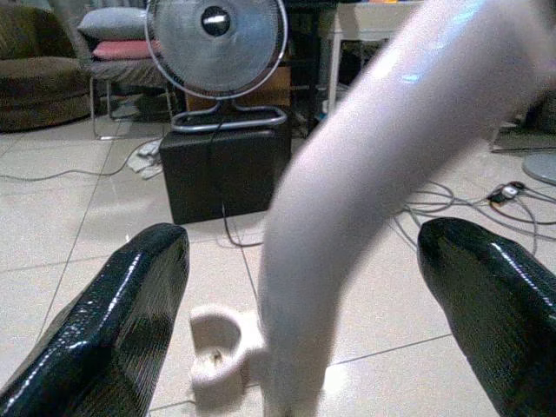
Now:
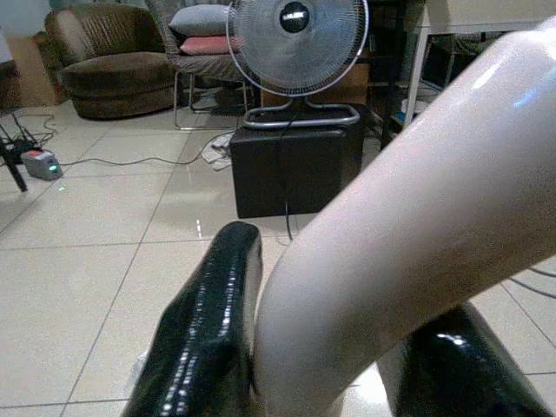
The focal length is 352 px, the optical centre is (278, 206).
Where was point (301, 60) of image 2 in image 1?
[226, 63]
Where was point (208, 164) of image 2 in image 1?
[135, 173]
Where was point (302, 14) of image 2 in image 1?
[223, 18]
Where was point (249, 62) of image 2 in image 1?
[172, 66]
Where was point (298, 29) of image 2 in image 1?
[220, 33]
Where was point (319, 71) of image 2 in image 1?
[244, 74]
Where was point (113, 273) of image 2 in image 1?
[38, 297]
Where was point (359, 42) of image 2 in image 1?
[279, 45]
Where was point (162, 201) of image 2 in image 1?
[87, 216]
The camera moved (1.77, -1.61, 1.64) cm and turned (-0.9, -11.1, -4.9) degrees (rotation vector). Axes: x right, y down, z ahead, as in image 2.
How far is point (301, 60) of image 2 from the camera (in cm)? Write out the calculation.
Match in image 1: (226, 63)
Lens distortion: small
With the camera's turn undone = (226, 63) rotated by (0.9, 11.1, 4.9) degrees = (307, 56)
Parallax in x = 307 - 301 = 6 px, too small to triangulate
Depth by eye ~ 105.1 cm
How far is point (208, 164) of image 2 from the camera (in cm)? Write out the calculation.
Match in image 1: (135, 173)
Lens distortion: small
With the camera's turn undone = (135, 173) rotated by (0.9, 11.1, 4.9) degrees = (213, 161)
Parallax in x = 213 - 208 = 5 px, too small to triangulate
Depth by eye ~ 155.0 cm
